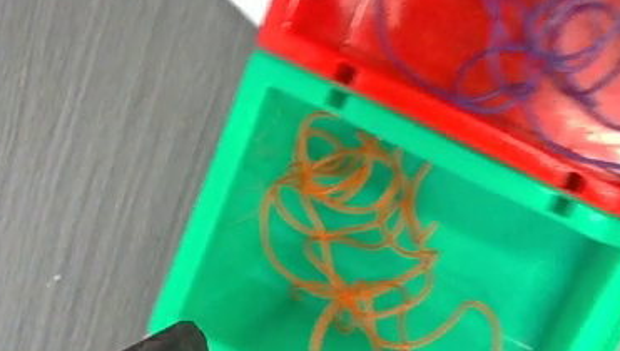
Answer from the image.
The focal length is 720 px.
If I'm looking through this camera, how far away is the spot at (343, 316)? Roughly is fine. That's 0.34 meters.
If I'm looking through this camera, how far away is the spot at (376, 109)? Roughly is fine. That's 0.26 meters.
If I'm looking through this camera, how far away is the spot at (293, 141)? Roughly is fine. That's 0.32 meters.
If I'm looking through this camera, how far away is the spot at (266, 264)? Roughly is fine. That's 0.35 meters.
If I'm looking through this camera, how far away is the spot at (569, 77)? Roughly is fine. That's 0.31 meters.
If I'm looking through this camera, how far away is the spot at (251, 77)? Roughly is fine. That's 0.27 meters.
